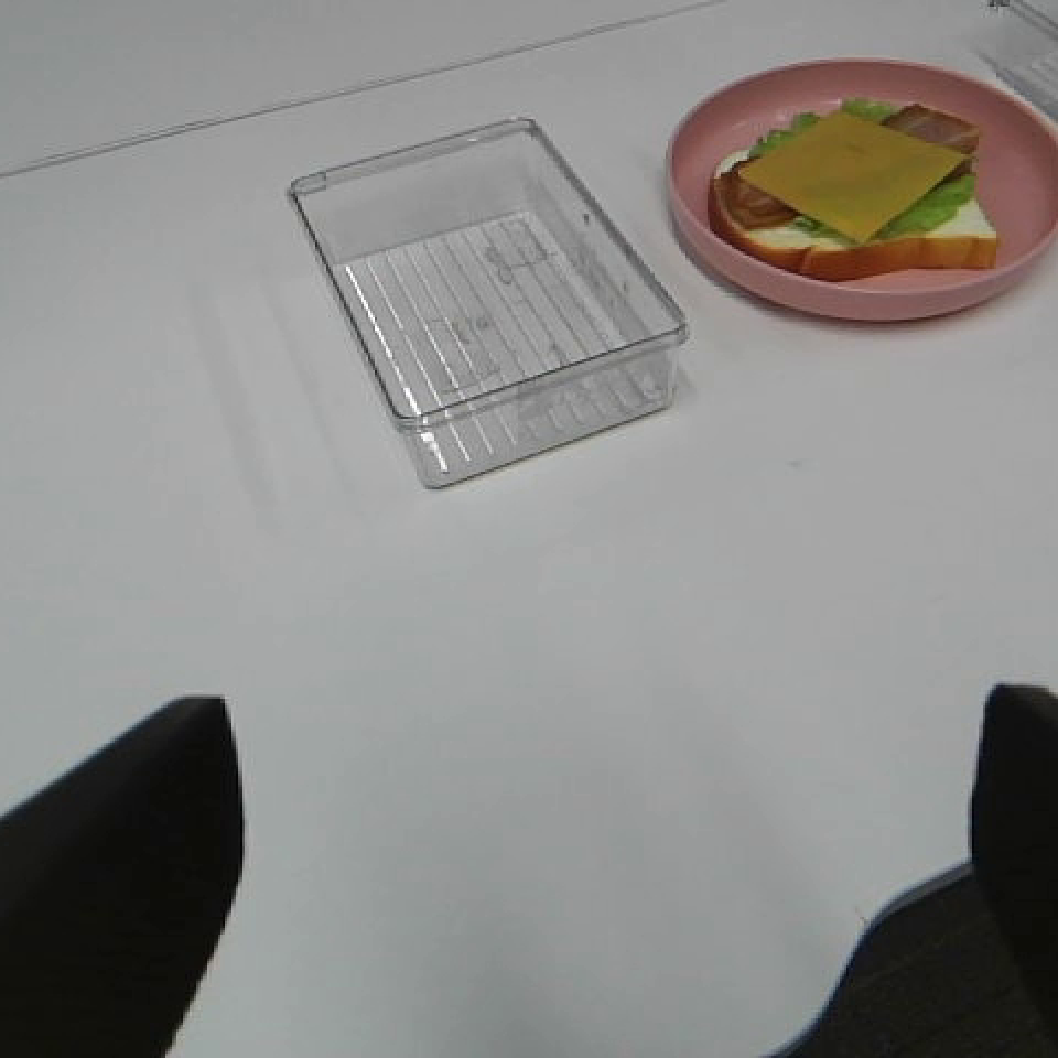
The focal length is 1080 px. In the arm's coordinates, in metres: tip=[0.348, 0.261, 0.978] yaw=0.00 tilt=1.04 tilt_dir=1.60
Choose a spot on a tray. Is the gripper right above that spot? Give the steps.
Tray: at (516, 331)
Going straight down, the gripper lands: below the image
Error right in the image ≈ -0.049 m
Error up in the image ≈ 0.343 m
Image right, in the arm's axes = (cos(yaw), sin(yaw)) = (cos(0.00), sin(0.00)) = (1.000, 0.000)
Image up, in the arm's axes = (-sin(yaw), cos(yaw)) = (0.000, 1.000)
Move = error right × image right + error up × image up = -0.049 × (1.000, 0.000) + 0.343 × (0.000, 1.000) = (-0.049, 0.343) m
Target = tip + move = (0.348, 0.261) + (-0.049, 0.343) = (0.299, 0.604) m
Distance to move = √((-0.049)² + 0.343²) = 0.346 m
Lined up (within 0.02 m)? 0.346 ≥ 0.02, so no
